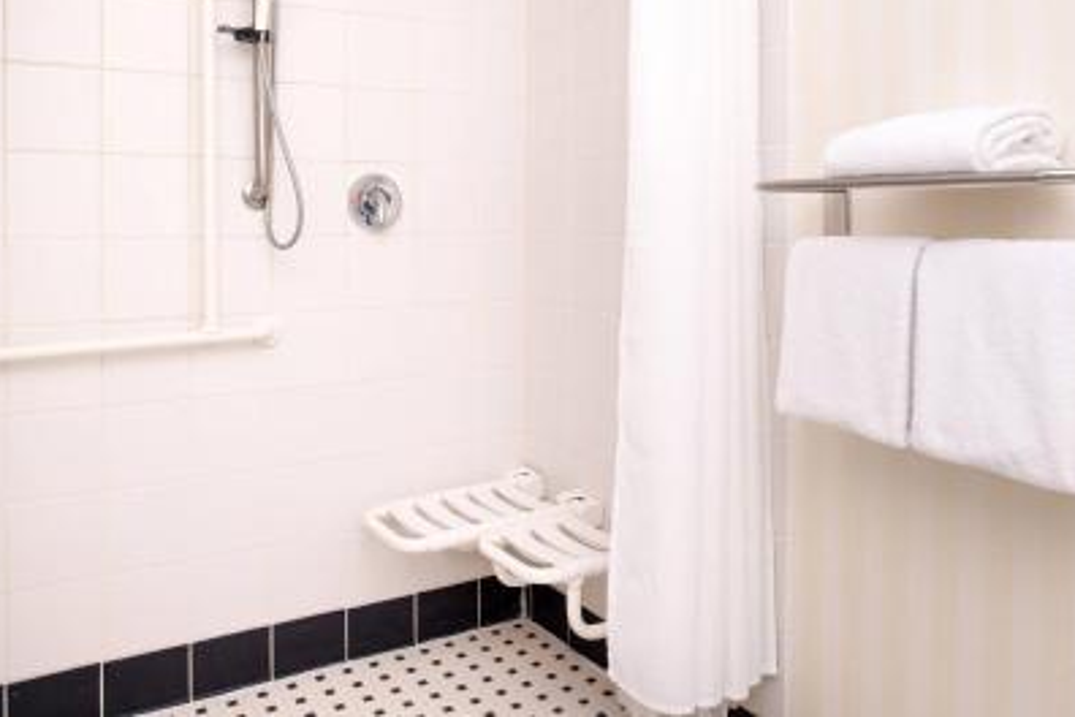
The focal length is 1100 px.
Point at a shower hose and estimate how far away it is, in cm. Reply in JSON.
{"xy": [283, 150], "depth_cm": 248.1}
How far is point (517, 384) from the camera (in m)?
2.879
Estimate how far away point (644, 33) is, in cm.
205.4
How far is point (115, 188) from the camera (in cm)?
235.1
